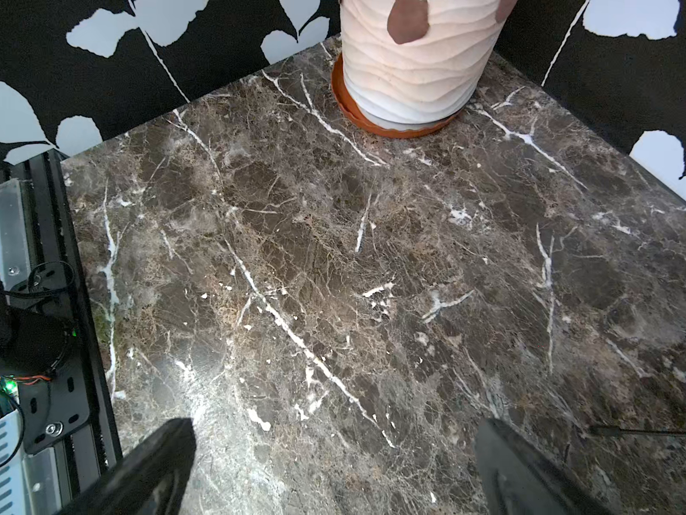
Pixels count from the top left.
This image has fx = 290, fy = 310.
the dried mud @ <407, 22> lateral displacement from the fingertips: right by 7 cm
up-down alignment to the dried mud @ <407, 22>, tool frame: up by 16 cm
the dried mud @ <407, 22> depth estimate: 29 cm
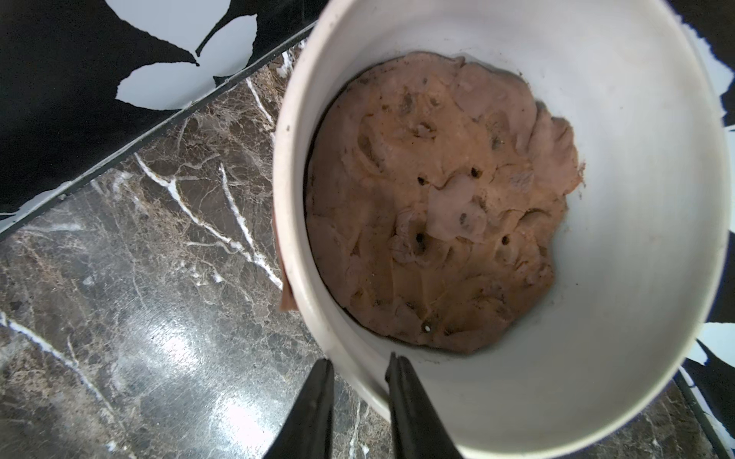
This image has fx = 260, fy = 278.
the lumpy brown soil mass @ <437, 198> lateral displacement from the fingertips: right by 5 cm
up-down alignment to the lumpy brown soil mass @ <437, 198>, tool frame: up by 3 cm
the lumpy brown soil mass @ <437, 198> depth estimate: 15 cm
